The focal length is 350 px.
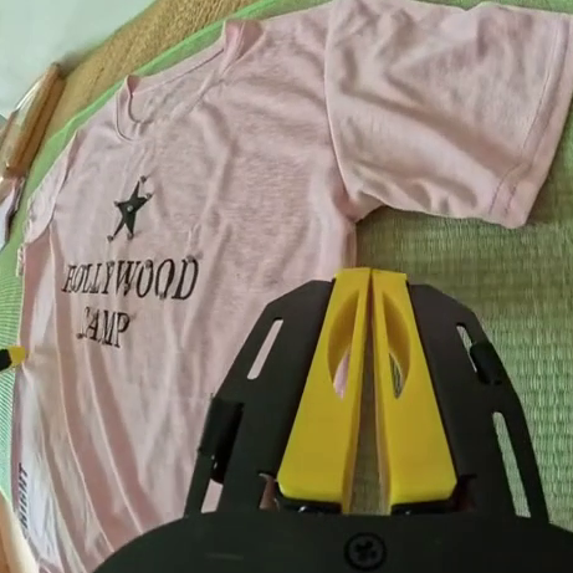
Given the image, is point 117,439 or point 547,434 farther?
point 117,439

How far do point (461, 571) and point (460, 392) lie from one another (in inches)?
1.59

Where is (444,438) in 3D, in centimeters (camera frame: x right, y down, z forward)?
(3.1, 3.2, 6.2)

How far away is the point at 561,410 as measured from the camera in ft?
0.37

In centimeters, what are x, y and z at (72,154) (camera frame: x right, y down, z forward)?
(-33.9, -19.5, 47.3)

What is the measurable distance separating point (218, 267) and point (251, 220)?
40mm

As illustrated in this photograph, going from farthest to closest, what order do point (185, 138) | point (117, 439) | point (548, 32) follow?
point (185, 138)
point (117, 439)
point (548, 32)

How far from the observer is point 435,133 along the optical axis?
0.17 metres

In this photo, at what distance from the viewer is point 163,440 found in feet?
0.77

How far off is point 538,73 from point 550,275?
12.6 centimetres

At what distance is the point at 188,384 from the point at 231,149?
178 millimetres

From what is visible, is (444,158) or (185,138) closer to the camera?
(444,158)

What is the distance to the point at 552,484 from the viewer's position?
10.6 cm

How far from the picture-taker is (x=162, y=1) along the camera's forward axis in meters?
0.51

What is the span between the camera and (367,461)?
15.9cm

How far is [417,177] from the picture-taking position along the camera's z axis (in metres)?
0.17

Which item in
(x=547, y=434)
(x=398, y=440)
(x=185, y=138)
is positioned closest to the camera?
(x=398, y=440)

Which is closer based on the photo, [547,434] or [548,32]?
[547,434]

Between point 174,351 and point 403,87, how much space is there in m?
0.24

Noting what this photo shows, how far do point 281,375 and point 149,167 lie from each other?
319mm

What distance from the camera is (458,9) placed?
0.602ft

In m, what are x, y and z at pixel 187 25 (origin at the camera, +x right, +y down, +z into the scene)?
(-0.159, -0.360, 0.407)

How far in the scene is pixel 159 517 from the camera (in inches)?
8.75
